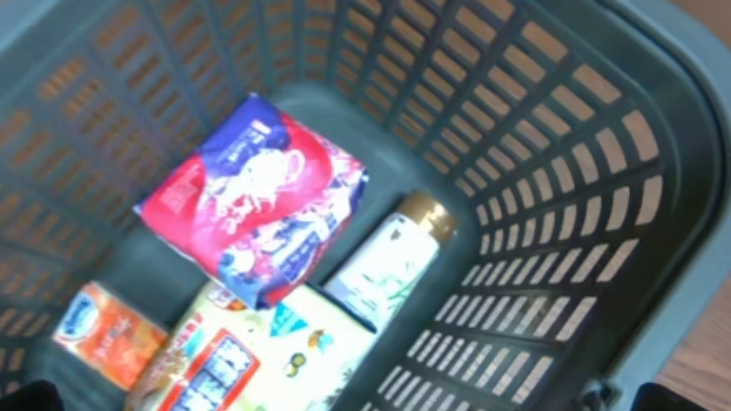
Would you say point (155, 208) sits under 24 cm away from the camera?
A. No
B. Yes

A

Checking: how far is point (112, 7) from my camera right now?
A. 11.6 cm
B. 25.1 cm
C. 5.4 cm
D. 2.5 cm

B

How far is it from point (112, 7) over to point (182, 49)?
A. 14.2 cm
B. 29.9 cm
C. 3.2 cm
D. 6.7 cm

D

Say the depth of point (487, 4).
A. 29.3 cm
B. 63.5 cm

A

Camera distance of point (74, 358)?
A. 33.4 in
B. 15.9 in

B

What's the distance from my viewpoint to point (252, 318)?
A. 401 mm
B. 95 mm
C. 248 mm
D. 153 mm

A

